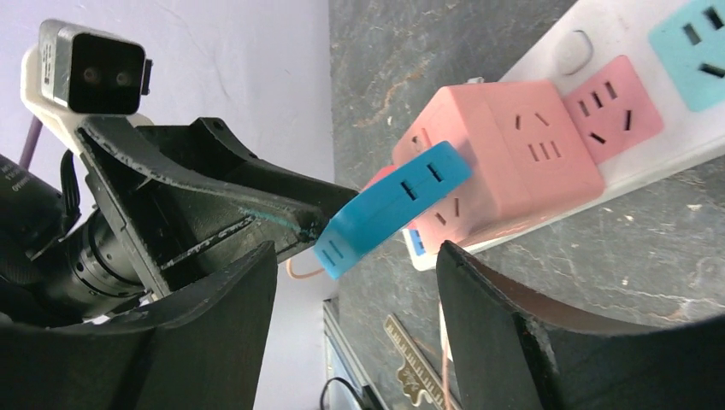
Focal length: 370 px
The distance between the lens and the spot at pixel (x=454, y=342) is 4.8 inches.
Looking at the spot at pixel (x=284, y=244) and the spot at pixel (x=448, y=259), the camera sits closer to the spot at pixel (x=448, y=259).
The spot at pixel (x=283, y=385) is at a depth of 30.4 inches.
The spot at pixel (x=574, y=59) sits 6.2 inches from the camera.
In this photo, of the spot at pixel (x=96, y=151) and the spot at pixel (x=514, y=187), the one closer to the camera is the spot at pixel (x=514, y=187).
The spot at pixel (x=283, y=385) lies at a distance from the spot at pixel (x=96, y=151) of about 28.7 inches.
